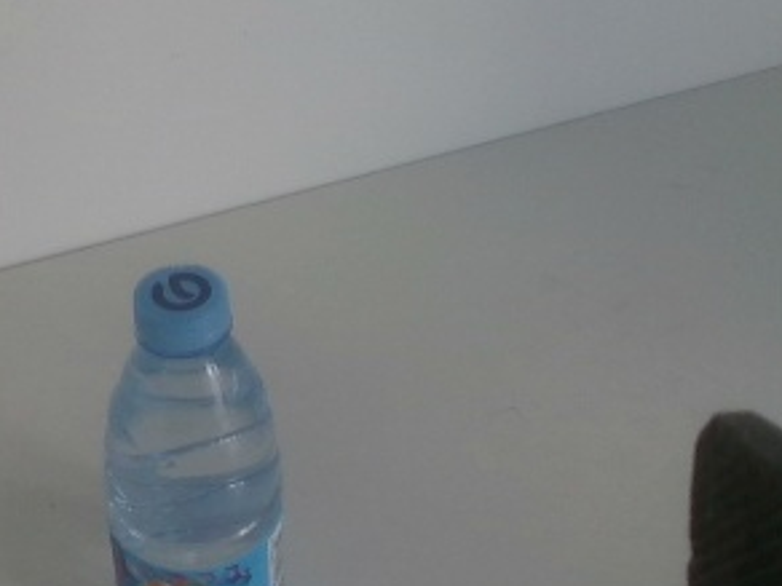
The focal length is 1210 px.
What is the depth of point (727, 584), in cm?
11.0
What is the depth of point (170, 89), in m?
0.637
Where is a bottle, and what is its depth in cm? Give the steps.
Location: (191, 445)
Edge pixels: (105, 462), (279, 462)
Span in pixels = 279 − 105 = 174 px
Real span ≈ 6.1 cm
Depth = focal length × real span / span in pixels = 1210 × 6.1 / 174 = 42.4 cm
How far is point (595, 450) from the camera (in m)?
0.539
